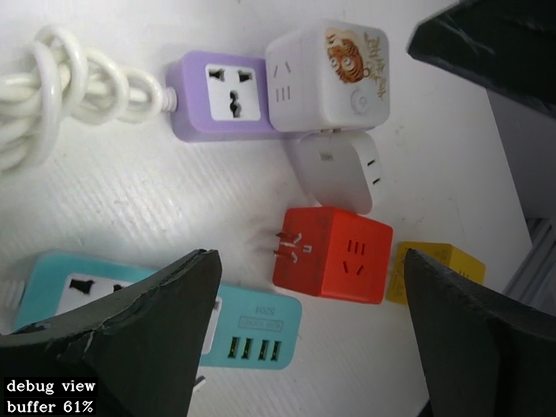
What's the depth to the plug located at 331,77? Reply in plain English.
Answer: Somewhere near 20.2 cm.
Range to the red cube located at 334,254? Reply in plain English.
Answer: I'd estimate 24.0 cm.
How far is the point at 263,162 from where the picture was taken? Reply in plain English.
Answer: Roughly 28.5 cm.
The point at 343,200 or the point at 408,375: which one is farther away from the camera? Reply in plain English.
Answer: It's the point at 408,375.
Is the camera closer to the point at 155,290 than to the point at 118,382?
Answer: No.
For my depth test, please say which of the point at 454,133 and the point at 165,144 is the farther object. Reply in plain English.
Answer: That would be the point at 454,133.
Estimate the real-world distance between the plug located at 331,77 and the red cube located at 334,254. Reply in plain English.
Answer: ~10.7 cm
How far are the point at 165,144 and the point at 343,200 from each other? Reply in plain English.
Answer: Roughly 12.2 cm.
